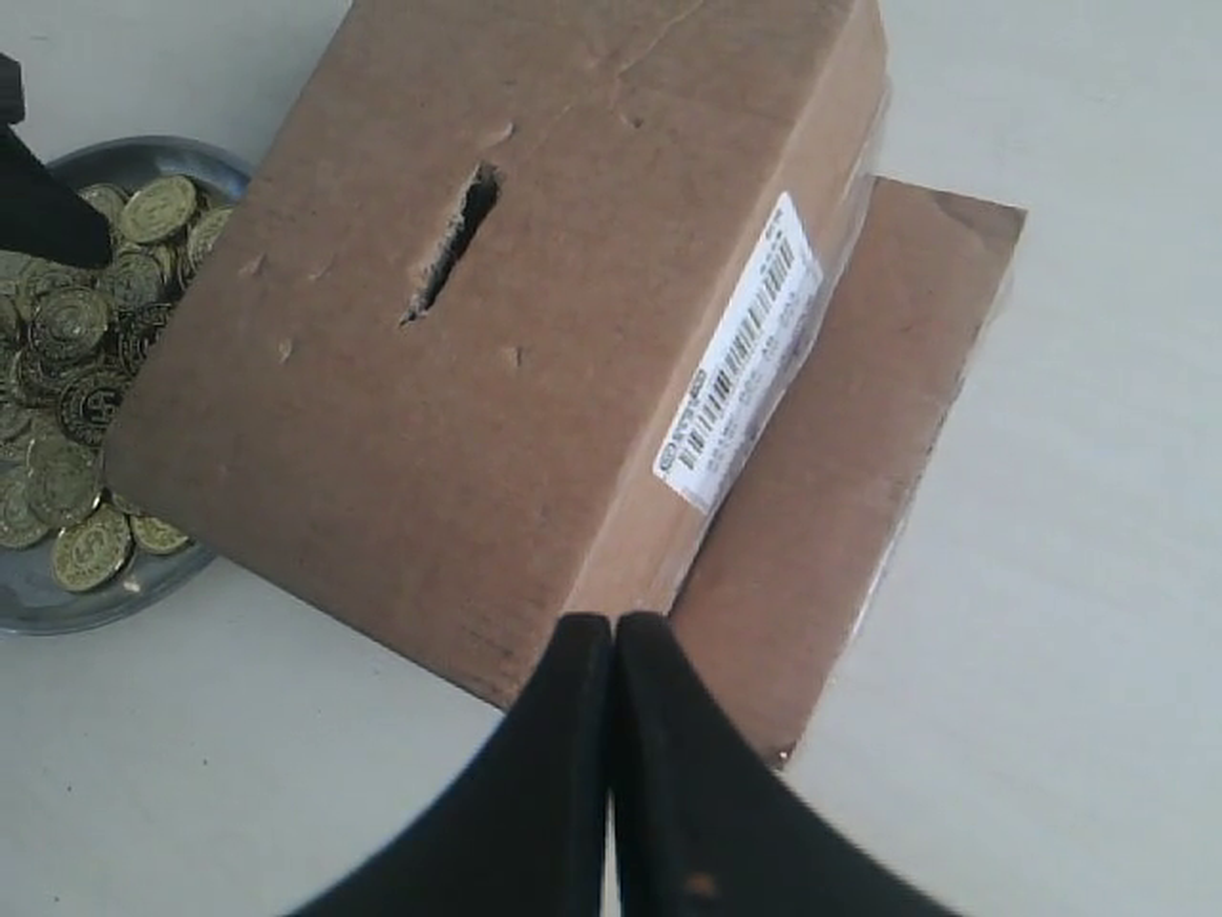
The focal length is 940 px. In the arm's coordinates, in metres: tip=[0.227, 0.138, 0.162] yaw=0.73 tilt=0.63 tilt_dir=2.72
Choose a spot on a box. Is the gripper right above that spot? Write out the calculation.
Box: at (461, 386)
Spot straight below the gripper: (763, 647)
Gap right in the picture ≈ -0.059 m
Gap up in the picture ≈ 0.061 m
Picture right, in the arm's axes = (cos(yaw), sin(yaw)) = (cos(0.73), sin(0.73)) = (0.745, 0.667)
Picture up, in the arm's axes = (-sin(yaw), cos(yaw)) = (-0.667, 0.745)
Move = gap right × picture right + gap up × picture up = -0.059 × (0.745, 0.667) + 0.061 × (-0.667, 0.745) = (-0.085, 0.006) m
Target = tip + move = (0.227, 0.138) + (-0.085, 0.006) = (0.142, 0.144) m
Length of the move = √((-0.085)² + 0.006²) = 0.085 m
Lined up (within 0.02 m)? 0.085 ≥ 0.02, so no
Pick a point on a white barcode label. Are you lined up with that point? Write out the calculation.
White barcode label: at (757, 333)
Spot straight below the gripper: (763, 647)
Gap right in the picture ≈ 0.007 m
Gap up in the picture ≈ 0.082 m
Picture right, in the arm's axes = (cos(yaw), sin(yaw)) = (cos(0.73), sin(0.73)) = (0.745, 0.667)
Picture up, in the arm's axes = (-sin(yaw), cos(yaw)) = (-0.667, 0.745)
Move = gap right × picture right + gap up × picture up = 0.007 × (0.745, 0.667) + 0.082 × (-0.667, 0.745) = (-0.049, 0.066) m
Target = tip + move = (0.227, 0.138) + (-0.049, 0.066) = (0.178, 0.204) m
Length of the move = √((-0.049)² + 0.066²) = 0.082 m
Lined up (within 0.02 m)? 0.082 ≥ 0.02, so no
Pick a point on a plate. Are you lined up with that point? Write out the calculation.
Plate: at (35, 606)
Spot straight below the gripper: (763, 647)
Gap right in the picture ≈ -0.270 m
Gap up in the picture ≈ 0.010 m
Picture right, in the arm's axes = (cos(yaw), sin(yaw)) = (cos(0.73), sin(0.73)) = (0.745, 0.667)
Picture up, in the arm's axes = (-sin(yaw), cos(yaw)) = (-0.667, 0.745)
Move = gap right × picture right + gap up × picture up = -0.270 × (0.745, 0.667) + 0.010 × (-0.667, 0.745) = (-0.208, -0.173) m
Target = tip + move = (0.227, 0.138) + (-0.208, -0.173) = (0.019, -0.035) m
Length of the move = √((-0.208)² + (-0.173)²) = 0.271 m
Lined up (within 0.02 m)? 0.271 ≥ 0.02, so no
